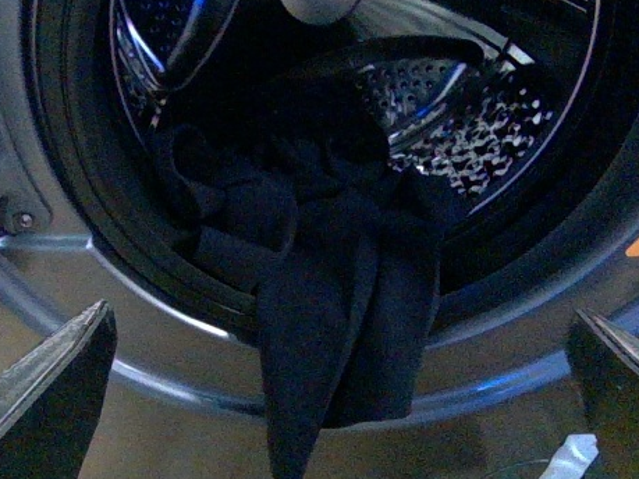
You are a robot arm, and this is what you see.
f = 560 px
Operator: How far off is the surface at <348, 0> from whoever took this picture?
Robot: 0.701 m.
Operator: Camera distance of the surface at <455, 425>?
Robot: 0.489 m.
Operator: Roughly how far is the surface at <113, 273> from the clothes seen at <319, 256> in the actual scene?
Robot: 0.148 m.
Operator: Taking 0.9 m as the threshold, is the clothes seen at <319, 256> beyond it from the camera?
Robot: No.
